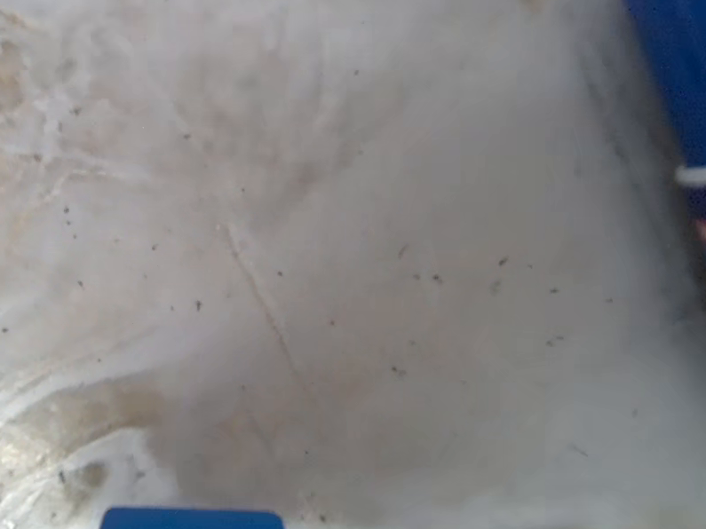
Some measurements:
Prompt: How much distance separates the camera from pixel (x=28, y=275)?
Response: 103 mm

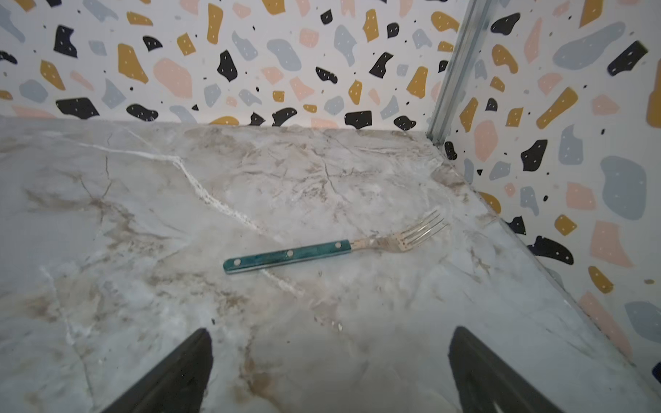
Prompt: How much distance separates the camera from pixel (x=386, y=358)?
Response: 179 mm

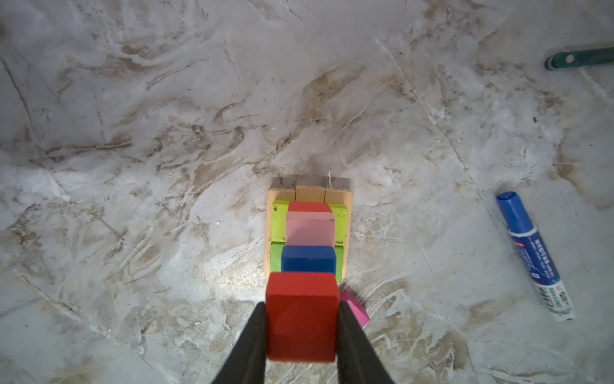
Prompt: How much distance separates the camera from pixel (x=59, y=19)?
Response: 177 mm

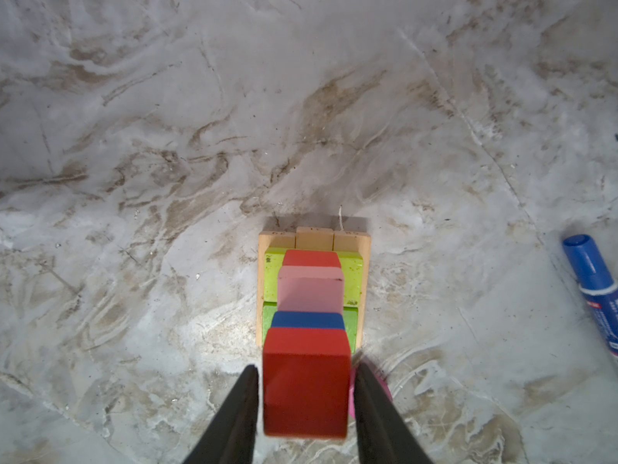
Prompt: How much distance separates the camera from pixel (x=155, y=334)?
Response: 199 mm

